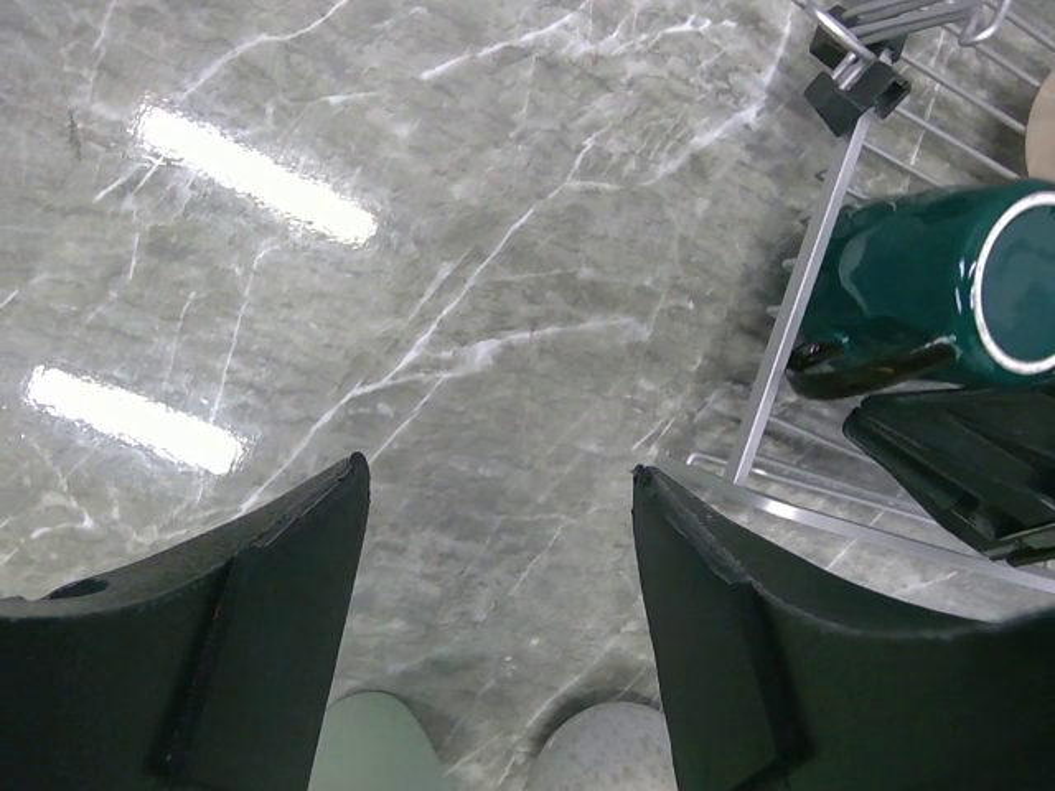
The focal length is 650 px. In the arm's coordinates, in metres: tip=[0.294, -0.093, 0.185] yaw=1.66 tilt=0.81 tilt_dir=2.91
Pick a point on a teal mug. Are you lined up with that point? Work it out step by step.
Teal mug: at (935, 280)
Spot straight below the gripper: (401, 392)
Offset right in the picture ≈ 0.192 m
Offset up in the picture ≈ 0.054 m
Picture right, in the arm's axes = (cos(yaw), sin(yaw)) = (cos(1.66), sin(1.66)) = (-0.089, 0.996)
Picture up, in the arm's axes = (-sin(yaw), cos(yaw)) = (-0.996, -0.089)
Move = offset right × picture right + offset up × picture up = 0.192 × (-0.089, 0.996) + 0.054 × (-0.996, -0.089) = (-0.071, 0.186) m
New position = tip + move = (0.294, -0.093) + (-0.071, 0.186) = (0.223, 0.093) m
Distance to move = √((-0.071)² + 0.186²) = 0.199 m
Lined up (within 0.02 m)? 0.199 ≥ 0.02, so no
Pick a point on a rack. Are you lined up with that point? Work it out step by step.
Rack: at (788, 465)
Spot straight below the gripper: (401, 392)
Offset right in the picture ≈ 0.229 m
Offset up in the picture ≈ -0.048 m
Picture right, in the arm's axes = (cos(yaw), sin(yaw)) = (cos(1.66), sin(1.66)) = (-0.089, 0.996)
Picture up, in the arm's axes = (-sin(yaw), cos(yaw)) = (-0.996, -0.089)
Move = offset right × picture right + offset up × picture up = 0.229 × (-0.089, 0.996) + (-0.048) × (-0.996, -0.089) = (0.027, 0.232) m
New position = tip + move = (0.294, -0.093) + (0.027, 0.232) = (0.321, 0.139) m
Distance to move = √(0.027² + 0.232²) = 0.234 m
Lined up (within 0.02 m)? 0.234 ≥ 0.02, so no
